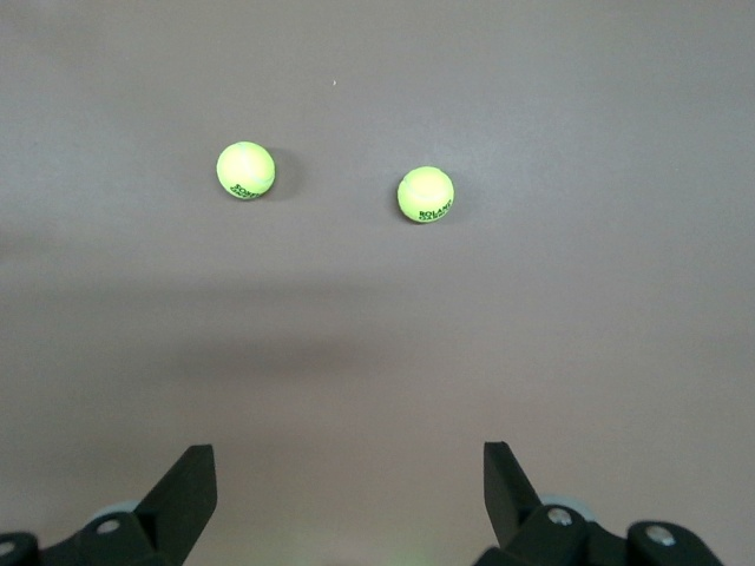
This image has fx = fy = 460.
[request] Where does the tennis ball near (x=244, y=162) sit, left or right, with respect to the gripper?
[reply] Left
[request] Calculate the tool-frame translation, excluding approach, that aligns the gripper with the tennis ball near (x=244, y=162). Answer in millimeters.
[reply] Left by 145 mm / up by 160 mm
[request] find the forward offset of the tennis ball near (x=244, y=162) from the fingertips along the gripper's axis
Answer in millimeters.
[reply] 394 mm
